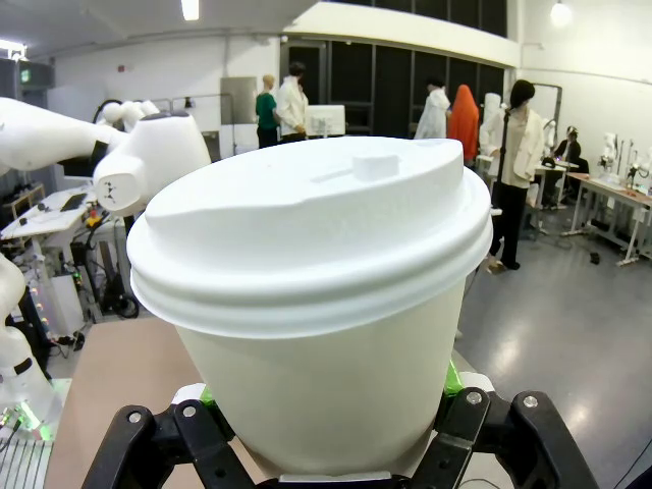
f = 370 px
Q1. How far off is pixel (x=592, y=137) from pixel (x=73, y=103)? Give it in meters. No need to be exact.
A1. ~8.9 metres

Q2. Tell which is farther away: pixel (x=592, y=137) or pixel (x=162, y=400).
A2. Pixel (x=592, y=137)

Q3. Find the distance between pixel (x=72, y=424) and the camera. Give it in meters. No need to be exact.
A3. ~0.6 metres

